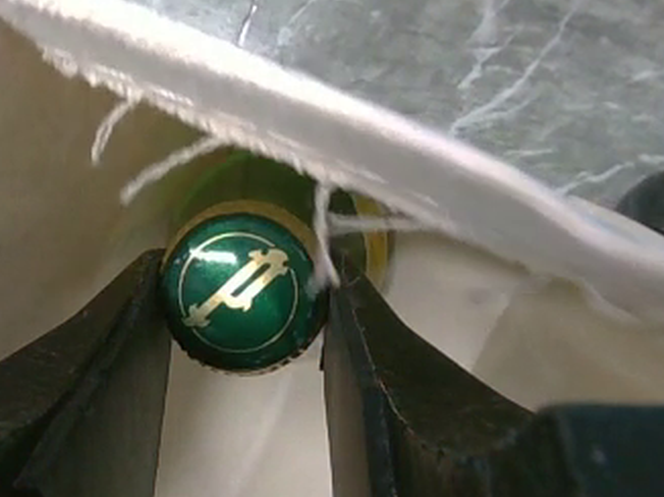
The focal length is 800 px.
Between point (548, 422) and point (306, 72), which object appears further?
point (306, 72)

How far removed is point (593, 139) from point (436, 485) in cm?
31.1

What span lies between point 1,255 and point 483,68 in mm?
247

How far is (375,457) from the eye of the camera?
0.034m

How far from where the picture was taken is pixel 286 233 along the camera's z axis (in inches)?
5.07

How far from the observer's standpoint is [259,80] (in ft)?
0.219

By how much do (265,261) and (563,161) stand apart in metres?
0.225

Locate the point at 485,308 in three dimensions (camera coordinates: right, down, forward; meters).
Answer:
(0.060, 0.023, 0.323)

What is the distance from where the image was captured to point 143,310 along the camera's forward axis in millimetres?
114

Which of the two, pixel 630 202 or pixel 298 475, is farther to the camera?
pixel 630 202

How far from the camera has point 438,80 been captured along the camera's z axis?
31.8 cm

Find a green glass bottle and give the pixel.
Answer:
[243,282]

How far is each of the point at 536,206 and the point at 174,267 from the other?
6.8 cm

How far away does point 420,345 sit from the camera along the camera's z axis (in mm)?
105

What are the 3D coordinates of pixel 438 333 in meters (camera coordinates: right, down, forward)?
(0.042, 0.033, 0.325)

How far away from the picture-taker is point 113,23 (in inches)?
2.42

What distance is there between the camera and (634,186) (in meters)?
0.324
